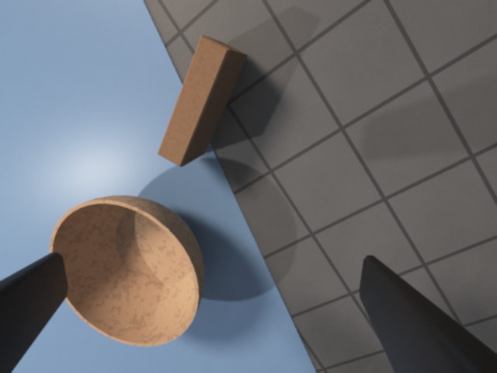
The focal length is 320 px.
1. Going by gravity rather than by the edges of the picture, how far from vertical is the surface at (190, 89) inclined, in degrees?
90
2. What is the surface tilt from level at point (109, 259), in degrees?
54
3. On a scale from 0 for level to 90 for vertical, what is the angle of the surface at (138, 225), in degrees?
0
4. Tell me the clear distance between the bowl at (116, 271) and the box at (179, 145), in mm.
27
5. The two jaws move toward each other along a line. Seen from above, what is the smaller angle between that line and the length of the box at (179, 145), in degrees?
65
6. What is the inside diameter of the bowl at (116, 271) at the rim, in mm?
87
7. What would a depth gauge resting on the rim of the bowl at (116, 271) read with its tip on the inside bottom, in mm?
35
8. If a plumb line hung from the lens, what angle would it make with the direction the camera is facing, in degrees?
23
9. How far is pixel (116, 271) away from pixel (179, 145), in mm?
113
